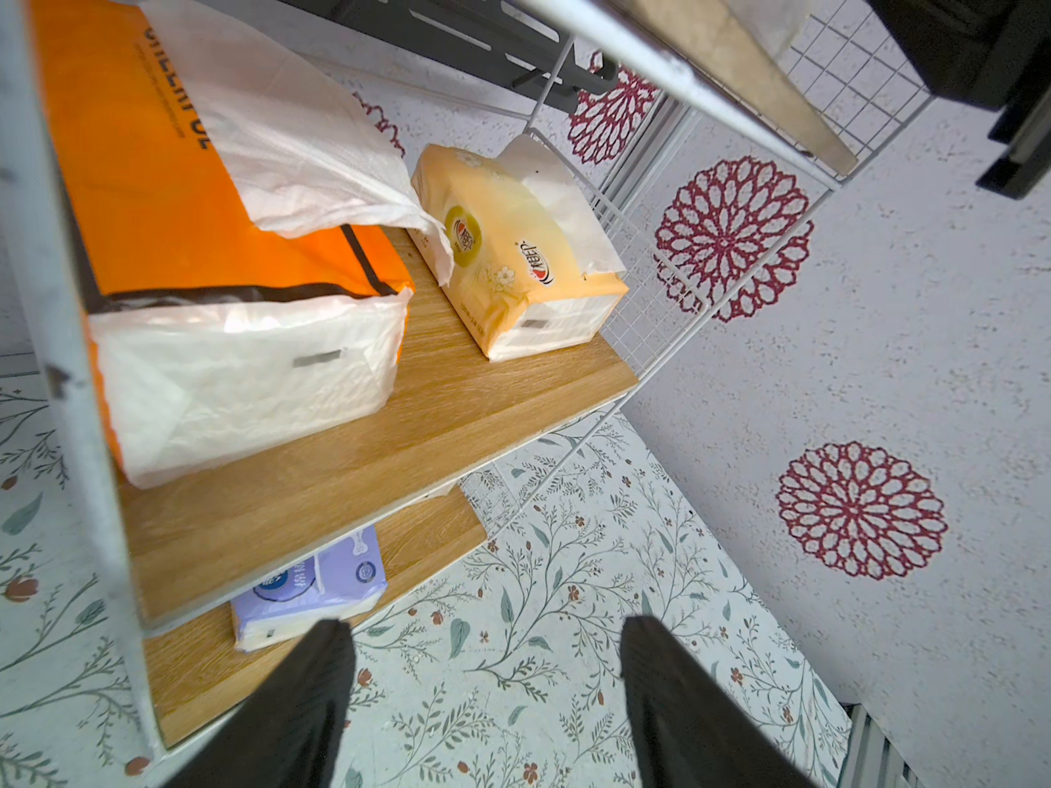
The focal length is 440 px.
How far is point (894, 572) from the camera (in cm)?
55.7
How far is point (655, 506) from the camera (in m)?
0.65
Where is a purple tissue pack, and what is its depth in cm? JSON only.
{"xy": [334, 586], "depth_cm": 31.8}
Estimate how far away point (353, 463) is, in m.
0.18
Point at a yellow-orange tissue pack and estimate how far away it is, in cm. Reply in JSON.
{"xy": [535, 288], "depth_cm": 22.7}
